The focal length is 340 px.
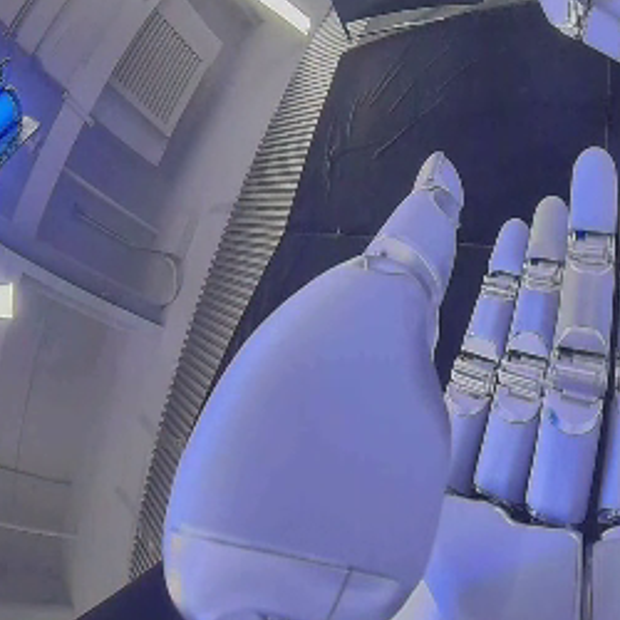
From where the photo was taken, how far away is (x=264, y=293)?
47.71 inches

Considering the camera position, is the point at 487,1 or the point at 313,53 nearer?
the point at 487,1

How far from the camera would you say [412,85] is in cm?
96.4

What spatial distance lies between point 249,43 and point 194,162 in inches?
27.81

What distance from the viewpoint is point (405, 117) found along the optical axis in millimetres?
948

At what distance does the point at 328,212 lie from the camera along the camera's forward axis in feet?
3.526

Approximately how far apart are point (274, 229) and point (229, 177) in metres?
0.660

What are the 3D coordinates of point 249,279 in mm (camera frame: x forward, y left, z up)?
(1344, 241, 96)

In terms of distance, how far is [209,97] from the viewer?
70.47 inches

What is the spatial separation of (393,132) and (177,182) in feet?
4.061

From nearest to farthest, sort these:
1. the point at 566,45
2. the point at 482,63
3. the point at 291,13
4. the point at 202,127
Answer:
the point at 566,45 < the point at 482,63 < the point at 291,13 < the point at 202,127

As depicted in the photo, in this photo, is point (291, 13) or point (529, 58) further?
point (291, 13)

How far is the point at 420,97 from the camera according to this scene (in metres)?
0.923

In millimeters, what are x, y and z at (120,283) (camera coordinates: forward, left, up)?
(1630, 970, 96)

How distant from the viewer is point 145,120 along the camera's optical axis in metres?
1.642

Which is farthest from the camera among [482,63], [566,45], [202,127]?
[202,127]

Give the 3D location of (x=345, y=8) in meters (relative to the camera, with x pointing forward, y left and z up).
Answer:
(1.144, -0.088, 0.956)

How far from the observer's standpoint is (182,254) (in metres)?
1.735

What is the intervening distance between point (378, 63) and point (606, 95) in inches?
32.44

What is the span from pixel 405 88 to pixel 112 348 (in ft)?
5.261

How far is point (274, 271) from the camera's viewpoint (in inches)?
47.32

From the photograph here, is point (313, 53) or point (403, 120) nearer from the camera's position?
point (403, 120)

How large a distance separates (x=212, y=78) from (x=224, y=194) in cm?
57.7
